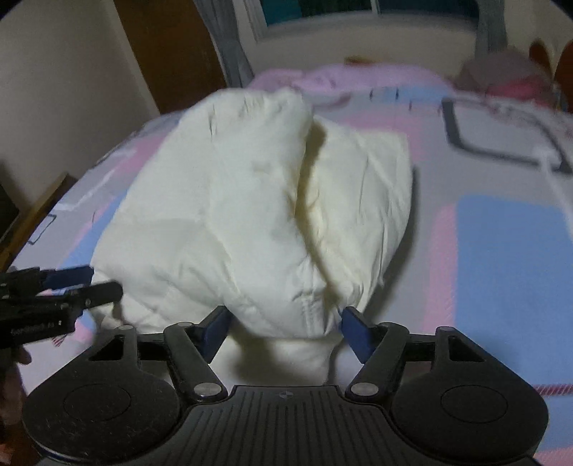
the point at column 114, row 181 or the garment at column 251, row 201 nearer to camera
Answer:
garment at column 251, row 201
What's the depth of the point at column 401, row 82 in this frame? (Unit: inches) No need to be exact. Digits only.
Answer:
24
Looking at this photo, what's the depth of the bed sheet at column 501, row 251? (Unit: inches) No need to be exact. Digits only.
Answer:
7
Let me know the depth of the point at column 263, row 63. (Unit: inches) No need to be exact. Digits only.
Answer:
65
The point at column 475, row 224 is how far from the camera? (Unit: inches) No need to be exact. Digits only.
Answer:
9
